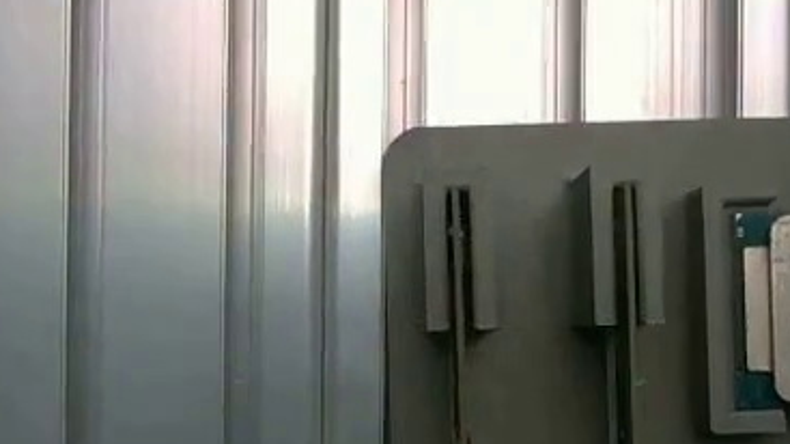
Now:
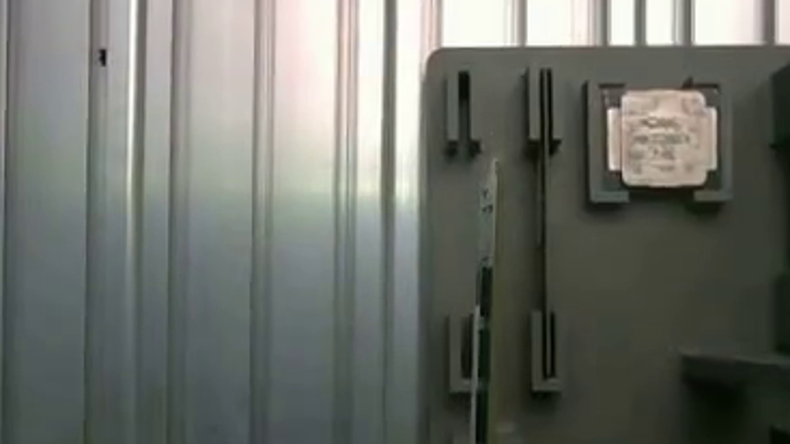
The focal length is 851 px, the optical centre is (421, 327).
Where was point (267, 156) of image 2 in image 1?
[92, 321]
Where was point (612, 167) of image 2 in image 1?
[753, 363]
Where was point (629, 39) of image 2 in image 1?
[776, 103]
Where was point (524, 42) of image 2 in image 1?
[578, 105]
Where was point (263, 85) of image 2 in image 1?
[84, 185]
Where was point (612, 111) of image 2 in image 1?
[752, 252]
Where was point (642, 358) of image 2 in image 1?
out of view
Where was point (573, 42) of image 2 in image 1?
[671, 106]
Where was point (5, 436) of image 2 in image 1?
out of view
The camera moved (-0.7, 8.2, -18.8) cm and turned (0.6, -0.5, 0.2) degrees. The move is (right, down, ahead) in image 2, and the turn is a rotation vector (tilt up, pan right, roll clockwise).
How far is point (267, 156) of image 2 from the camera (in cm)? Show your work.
Match in image 1: (92, 321)
Lens distortion: small
Corrected for the turn = (92, 321) rotated by (-0.6, 0.5, -0.2) degrees = (101, 331)
Disparity in y = 331 - 156 = 175 px
Pixels from centre = 331 - 327 = 4 px
Depth = (focal length × move down - pixels from centre × move ahead) / disparity = (851 × 8.2 - 4 × (-18.8)) / 175 = (6978.2 - (-75.2)) / 175 = 7053.4 / 175 = 40.3 cm
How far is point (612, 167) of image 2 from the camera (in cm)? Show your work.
Match in image 1: (753, 363)
Lens distortion: small
Corrected for the turn = (753, 363) rotated by (-0.6, 0.5, -0.2) degrees = (762, 371)
Disparity in y = 371 - 167 = 204 px
Pixels from centre = 371 - 327 = 44 px
Depth = (focal length × move down - pixels from centre × move ahead) / disparity = (851 × 8.2 - 44 × (-18.8)) / 204 = (6978.2 - (-827.2)) / 204 = 7805.4 / 204 = 38.3 cm
